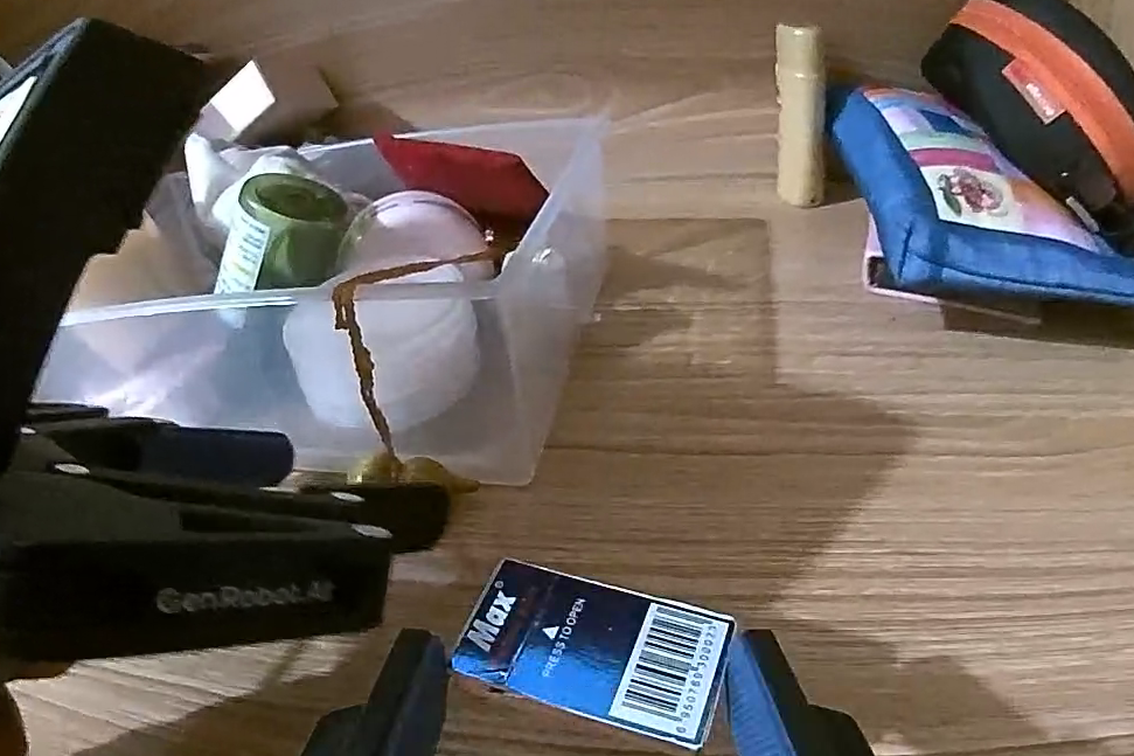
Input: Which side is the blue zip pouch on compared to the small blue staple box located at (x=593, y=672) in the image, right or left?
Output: right
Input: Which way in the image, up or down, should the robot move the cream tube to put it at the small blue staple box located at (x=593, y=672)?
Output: down
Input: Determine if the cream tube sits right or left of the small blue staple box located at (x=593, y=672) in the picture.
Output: right
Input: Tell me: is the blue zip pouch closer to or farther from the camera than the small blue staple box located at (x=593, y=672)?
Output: farther
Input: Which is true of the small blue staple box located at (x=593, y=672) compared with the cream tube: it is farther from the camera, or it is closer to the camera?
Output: closer
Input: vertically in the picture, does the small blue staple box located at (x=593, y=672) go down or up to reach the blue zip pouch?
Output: up
